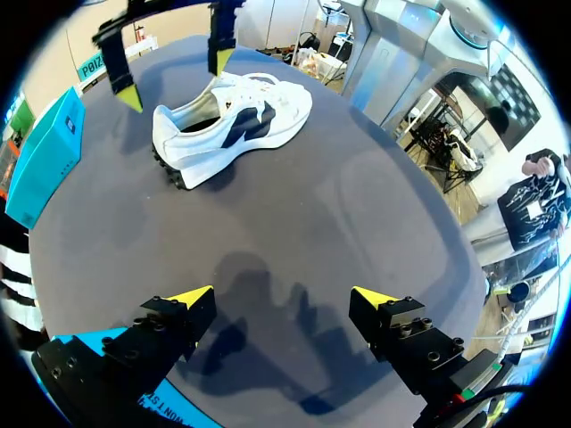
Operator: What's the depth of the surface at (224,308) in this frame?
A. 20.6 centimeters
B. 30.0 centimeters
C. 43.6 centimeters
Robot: A.
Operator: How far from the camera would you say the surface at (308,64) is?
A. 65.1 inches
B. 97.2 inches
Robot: A.
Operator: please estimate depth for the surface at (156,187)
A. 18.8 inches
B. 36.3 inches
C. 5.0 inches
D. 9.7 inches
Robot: D.
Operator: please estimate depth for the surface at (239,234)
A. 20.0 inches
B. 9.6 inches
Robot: B.
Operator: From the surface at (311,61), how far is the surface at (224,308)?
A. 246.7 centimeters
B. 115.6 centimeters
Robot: A.
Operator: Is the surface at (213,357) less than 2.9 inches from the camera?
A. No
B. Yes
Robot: A.
